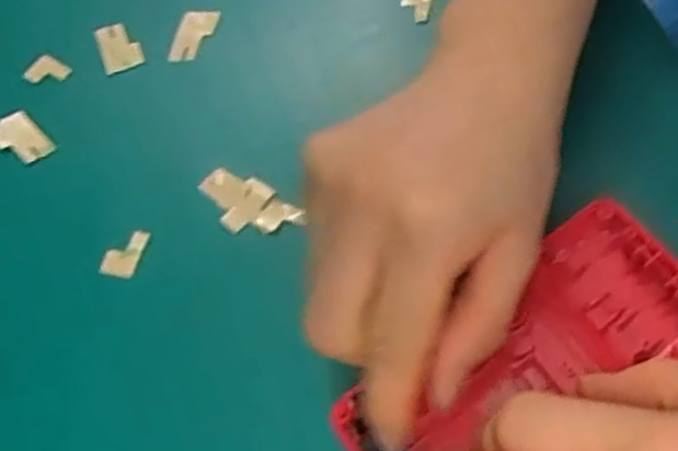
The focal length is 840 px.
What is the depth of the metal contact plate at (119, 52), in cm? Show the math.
Edges: (110, 24), (126, 72)
True size ≈ 2.2 cm
Size in the image = √((126 - 110)² + (72 - 24)²) = 51 px
Depth = focal length × true size / size in the image = 840 × 2.2 / 51 = 36.2 cm
